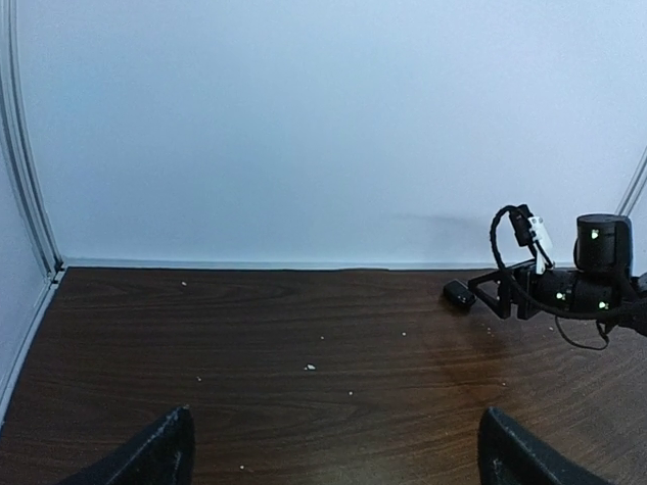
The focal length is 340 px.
Could you estimate how far point (339, 423) is from the camera? Roughly is fine.
I'd say 0.32 m.
Could you estimate how far point (563, 395) is from the camera? Roughly is fine.
I'd say 0.37 m.
Could you estimate how far point (124, 242) is from the camera? Roughly is fine.
I'd say 0.47 m.
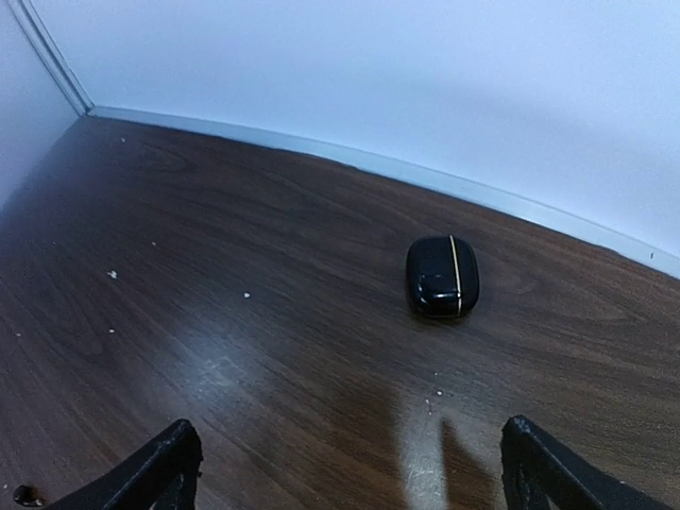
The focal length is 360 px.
Could you estimate how far point (600, 183) is from the camera? Roughly is fine.
I'd say 0.22 m.
Could you estimate how far point (465, 452) is from the camera? Roughly is fine.
I'd say 0.17 m.
Could you estimate how far point (505, 420) is from the camera? Roughly is fine.
I'd say 0.18 m.
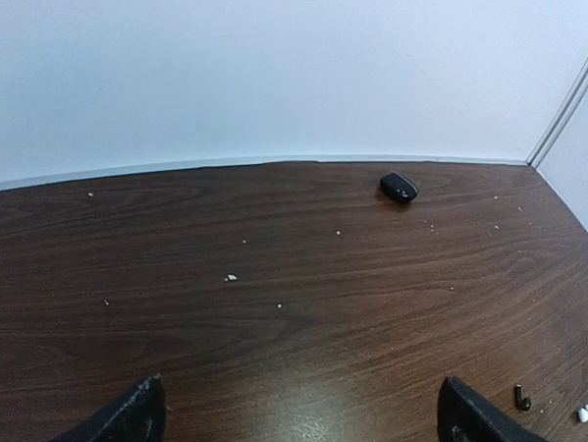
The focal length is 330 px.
Could you estimate how far point (360, 126) is from the camera? Roughly is fine.
I'd say 0.50 m.
Could you estimate how far point (546, 346) is from the camera? Roughly is fine.
I'd say 0.32 m.
Could you estimate how far point (113, 248) is from the camera? Roughly is fine.
I'd say 0.32 m.
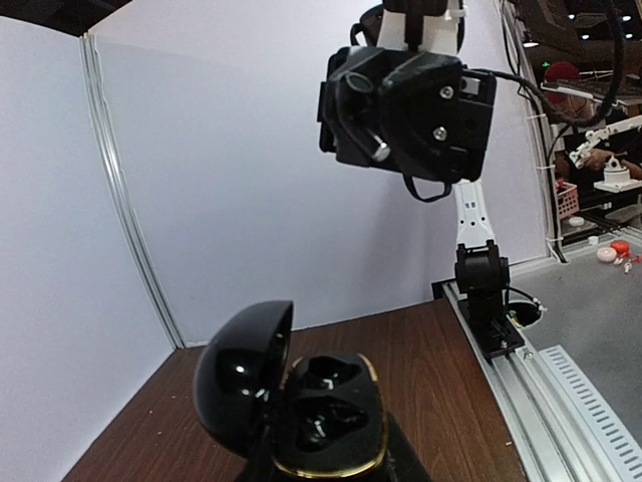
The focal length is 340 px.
Could you estimate how far point (147, 385) is from the camera? Roughly is fine.
I'd say 0.66 m.
Could you estimate how far point (476, 158) is from the camera? Roughly is fine.
I'd say 0.17 m.
Could you estimate how far point (357, 380) is from the camera? Roughly is fine.
I'd say 0.08 m.
